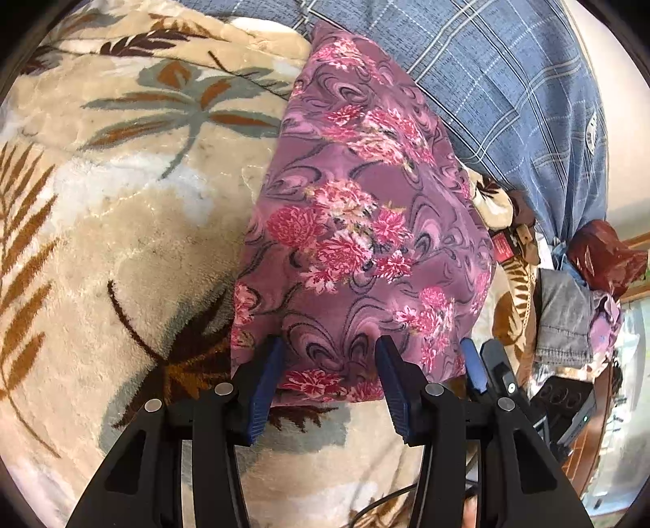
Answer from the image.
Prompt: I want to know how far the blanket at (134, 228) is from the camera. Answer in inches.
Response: 4.0 inches.

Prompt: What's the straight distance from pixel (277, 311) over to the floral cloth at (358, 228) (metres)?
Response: 0.053 metres.

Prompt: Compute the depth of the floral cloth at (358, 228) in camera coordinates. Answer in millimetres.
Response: 117 millimetres.

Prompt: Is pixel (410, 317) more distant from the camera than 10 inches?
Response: No.

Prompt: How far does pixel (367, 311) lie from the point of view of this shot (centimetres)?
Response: 11.5 centimetres.

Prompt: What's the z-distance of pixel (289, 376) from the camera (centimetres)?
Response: 10.8 centimetres.

